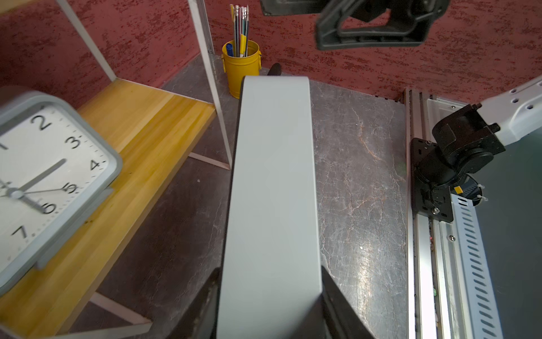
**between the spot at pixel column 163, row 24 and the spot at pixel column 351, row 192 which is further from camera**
spot at pixel column 163, row 24

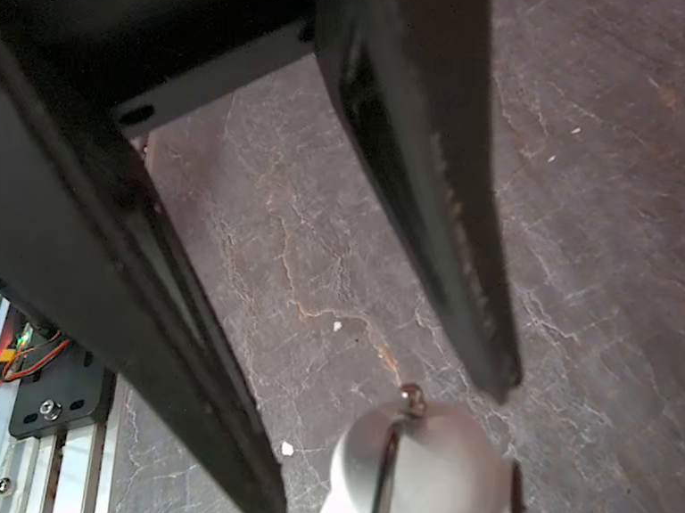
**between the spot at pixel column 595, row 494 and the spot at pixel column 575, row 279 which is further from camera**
spot at pixel column 575, row 279

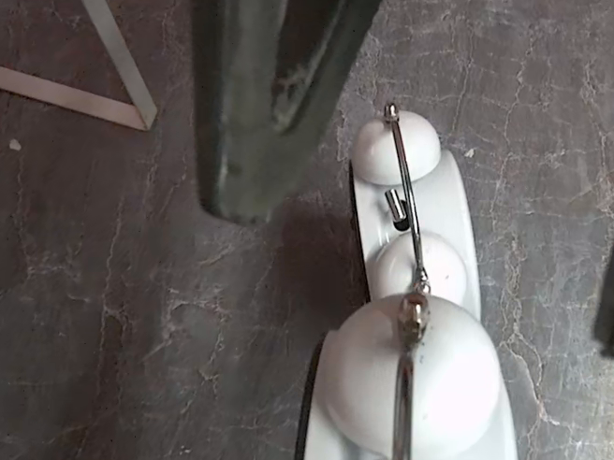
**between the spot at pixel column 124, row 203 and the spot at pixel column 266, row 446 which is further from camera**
spot at pixel column 124, row 203

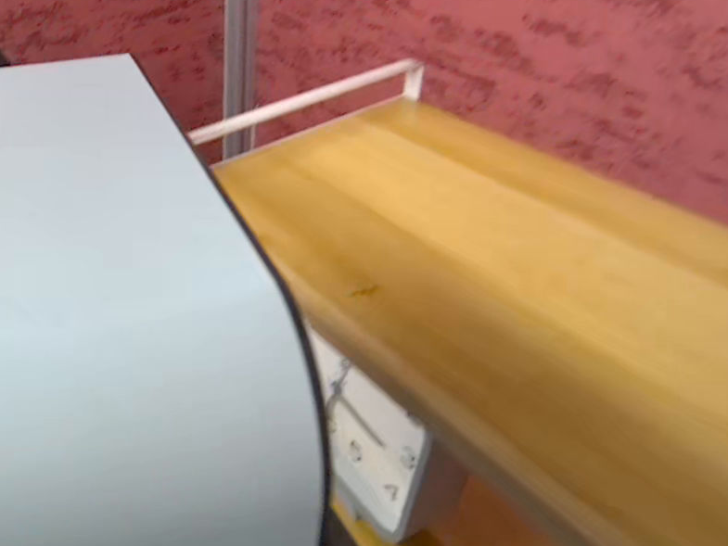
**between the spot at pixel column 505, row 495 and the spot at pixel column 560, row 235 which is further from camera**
spot at pixel column 560, row 235

